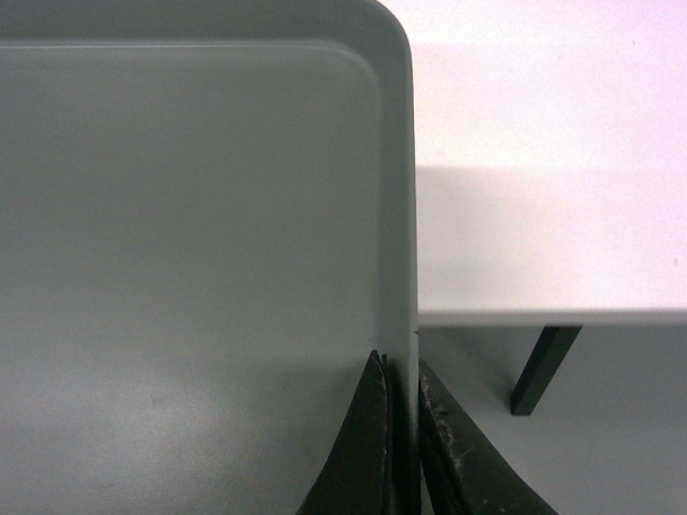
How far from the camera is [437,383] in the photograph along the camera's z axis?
8.5 centimetres

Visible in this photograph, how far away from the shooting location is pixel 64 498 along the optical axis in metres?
0.097

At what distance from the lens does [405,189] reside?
11.0cm

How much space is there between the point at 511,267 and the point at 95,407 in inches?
7.25

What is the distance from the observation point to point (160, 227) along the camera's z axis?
127mm

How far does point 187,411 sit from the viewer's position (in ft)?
0.341

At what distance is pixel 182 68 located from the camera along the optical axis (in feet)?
0.515

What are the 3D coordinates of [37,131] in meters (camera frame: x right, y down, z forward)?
(-0.099, -0.041, 0.146)

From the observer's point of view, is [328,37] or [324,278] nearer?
[324,278]

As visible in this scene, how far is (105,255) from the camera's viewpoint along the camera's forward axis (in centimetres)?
12.3

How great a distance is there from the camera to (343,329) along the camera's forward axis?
0.112m

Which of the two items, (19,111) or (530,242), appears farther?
(530,242)

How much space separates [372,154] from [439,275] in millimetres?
98

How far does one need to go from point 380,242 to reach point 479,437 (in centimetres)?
6.0

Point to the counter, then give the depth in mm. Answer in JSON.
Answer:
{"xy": [545, 158], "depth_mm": 251}

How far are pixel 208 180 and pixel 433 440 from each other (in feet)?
0.320

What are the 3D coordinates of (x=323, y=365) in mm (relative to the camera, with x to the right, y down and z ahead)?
(-5, 26, 108)

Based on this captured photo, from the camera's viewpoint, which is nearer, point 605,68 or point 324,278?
point 324,278
